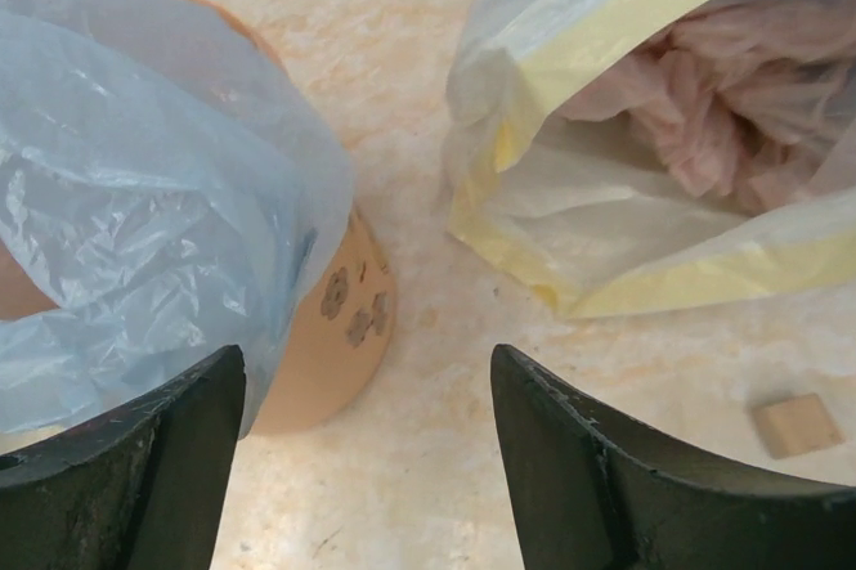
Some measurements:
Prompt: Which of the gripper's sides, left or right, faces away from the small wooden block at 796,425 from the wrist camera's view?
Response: left

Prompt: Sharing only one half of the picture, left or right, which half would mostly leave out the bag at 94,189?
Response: right

